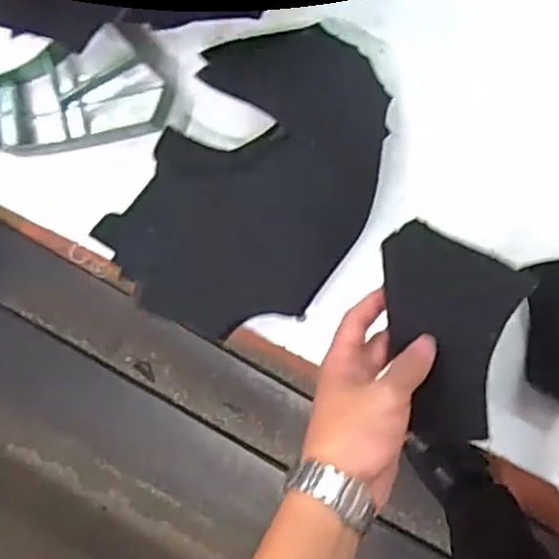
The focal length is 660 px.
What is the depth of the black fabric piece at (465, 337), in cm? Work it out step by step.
Opposite edges: (457, 240), (457, 444)
Physical size ≈ 14.3 cm
Size in pixels = 444 − 240 = 204 px
Distance = focal length × physical size / size in pixels = 660 × 14.3 / 204 = 46.3 cm
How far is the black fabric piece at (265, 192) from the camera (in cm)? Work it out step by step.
Opposite edges: (345, 41), (171, 320)
Physical size ≈ 27.4 cm
Size in pixels = √((345 − 171)² + (320 − 41)²) = 329 px
Distance = focal length × physical size / size in pixels = 660 × 27.4 / 329 = 55.0 cm
